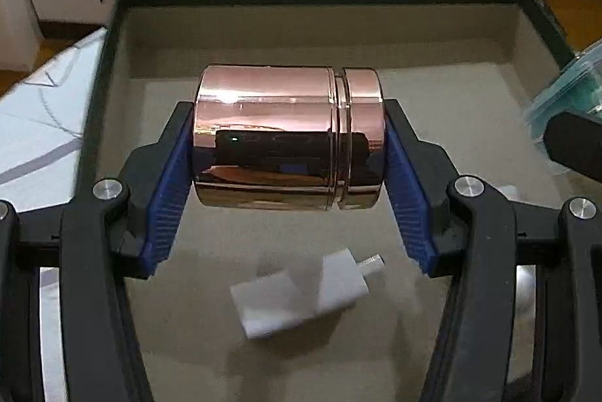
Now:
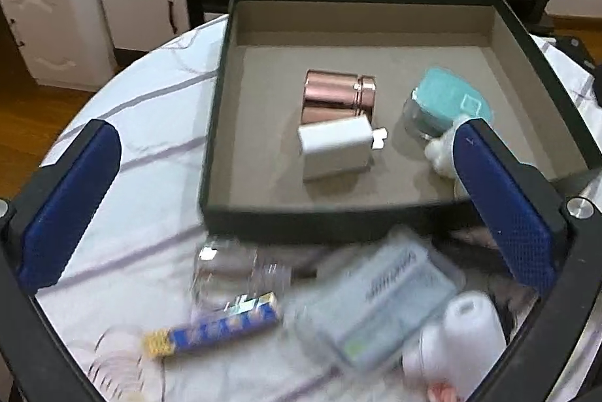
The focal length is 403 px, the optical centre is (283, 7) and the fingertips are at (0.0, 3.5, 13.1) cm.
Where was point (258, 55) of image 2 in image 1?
[163, 90]
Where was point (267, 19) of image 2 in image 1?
[175, 33]
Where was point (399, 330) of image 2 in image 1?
out of view
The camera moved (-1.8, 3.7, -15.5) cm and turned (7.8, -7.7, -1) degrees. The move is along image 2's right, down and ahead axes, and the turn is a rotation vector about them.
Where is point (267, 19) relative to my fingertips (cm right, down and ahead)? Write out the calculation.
In image 1: (175, 33)
Lens distortion: small
With the camera's turn undone = (175, 33) rotated by (-7.8, 7.7, 1) degrees = (229, 86)
Parallax in y = 86 - 19 = 67 px
Pixels from centre = 86 - 7 = 79 px
Depth = (focal length × move down - pixels from centre × move ahead) / parallax = (403 × 3.7 - 79 × (-15.5)) / 67 = (1491.1 - (-1224.5)) / 67 = 2715.6 / 67 = 40.5 cm
Right of the camera = (x - centre x) × depth / focal length = (267 - 283) × 40.5 / 403 = -1.6 cm
Down from the camera = (y - centre y) × depth / focal length = (19 - 7) × 40.5 / 403 = 1.2 cm
Offset = (right, down, depth) - fingertips = (-1.6, 1.2, 40.5) - (0.0, 3.5, 13.1) = (-1.6, -2.3, 27.4) cm
Between the fingers? no
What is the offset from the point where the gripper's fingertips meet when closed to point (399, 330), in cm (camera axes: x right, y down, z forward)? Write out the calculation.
In image 1: out of view, so can't triangulate
Depth ≈ 15.8 cm
Right of the camera ≈ 6.2 cm
Down from the camera ≈ 17.3 cm
Offset = (right, down, depth) - fingertips = (6.2, 17.3, 15.8) - (0.0, 3.5, 13.1) = (6.2, 13.8, 2.7) cm
Between the fingers? no
